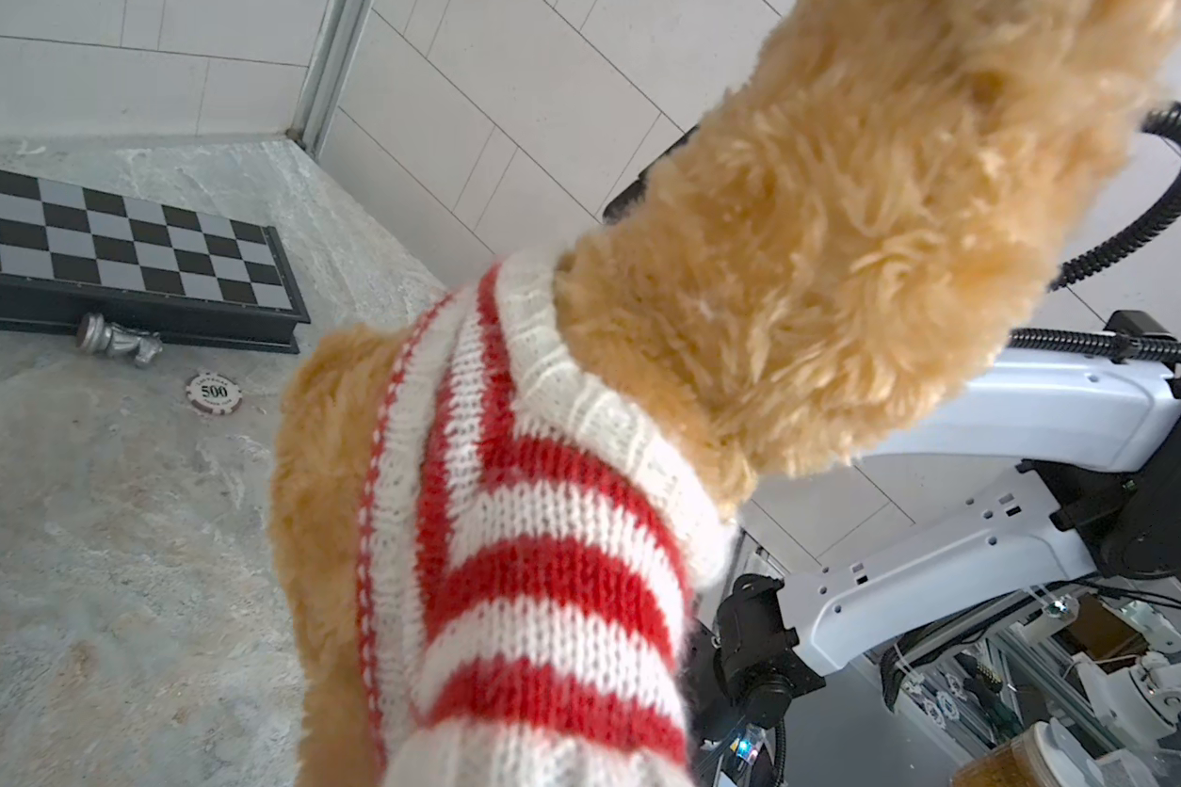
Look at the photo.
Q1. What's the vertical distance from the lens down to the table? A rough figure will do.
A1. 42 cm

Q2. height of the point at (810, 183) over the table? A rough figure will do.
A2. 41 cm

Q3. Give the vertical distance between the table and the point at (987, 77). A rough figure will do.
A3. 43 cm

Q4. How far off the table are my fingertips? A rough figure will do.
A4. 34 cm

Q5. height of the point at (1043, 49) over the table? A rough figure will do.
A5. 44 cm

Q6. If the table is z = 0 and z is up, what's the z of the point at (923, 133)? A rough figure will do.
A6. 42 cm

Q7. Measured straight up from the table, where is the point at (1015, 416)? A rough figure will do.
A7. 37 cm

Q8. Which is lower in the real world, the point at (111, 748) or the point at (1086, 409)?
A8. the point at (111, 748)

